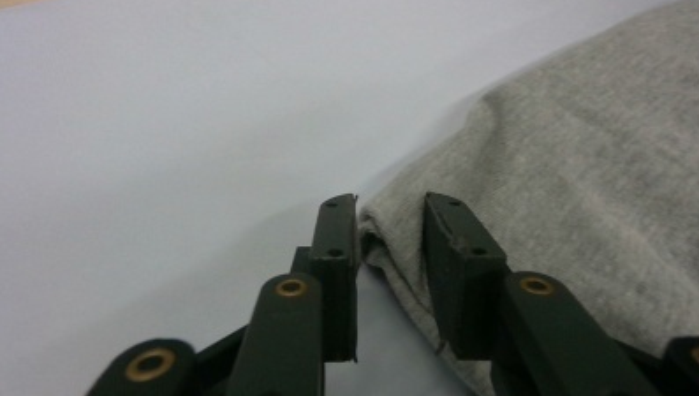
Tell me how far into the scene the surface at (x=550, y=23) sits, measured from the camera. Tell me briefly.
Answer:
About 20.5cm.
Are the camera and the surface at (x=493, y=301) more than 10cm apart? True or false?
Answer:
False.
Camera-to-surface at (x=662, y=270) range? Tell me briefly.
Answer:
Estimated at 10.6cm.
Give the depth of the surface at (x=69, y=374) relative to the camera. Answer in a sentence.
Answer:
That's 10.4cm.
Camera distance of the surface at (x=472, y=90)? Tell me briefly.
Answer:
Maybe 17.2cm.
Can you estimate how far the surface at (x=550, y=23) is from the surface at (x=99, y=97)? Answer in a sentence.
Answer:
It comes to 22.2cm.
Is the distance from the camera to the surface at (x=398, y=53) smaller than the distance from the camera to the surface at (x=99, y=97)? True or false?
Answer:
False.
